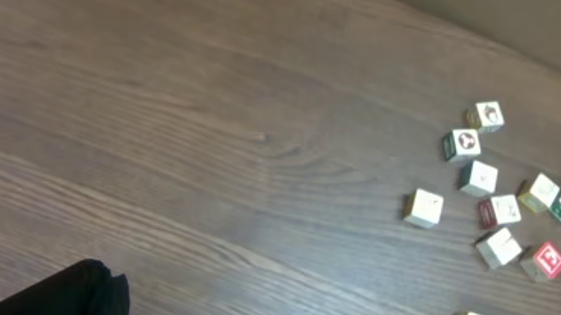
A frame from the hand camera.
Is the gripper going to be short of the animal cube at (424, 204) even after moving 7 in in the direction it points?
yes
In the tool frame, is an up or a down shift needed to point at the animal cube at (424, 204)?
down
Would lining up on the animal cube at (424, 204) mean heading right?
yes
